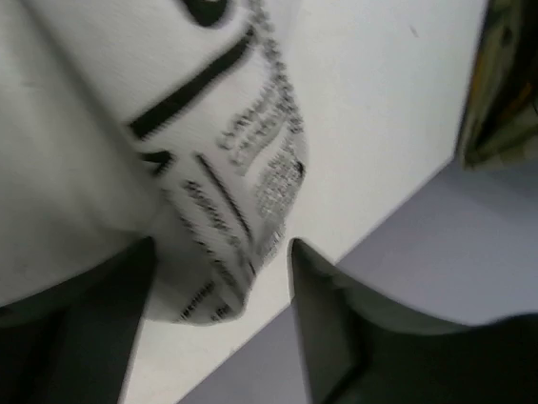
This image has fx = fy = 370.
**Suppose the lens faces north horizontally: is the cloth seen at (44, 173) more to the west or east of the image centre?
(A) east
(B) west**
B

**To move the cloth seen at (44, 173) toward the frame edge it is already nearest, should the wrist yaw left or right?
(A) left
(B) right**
B

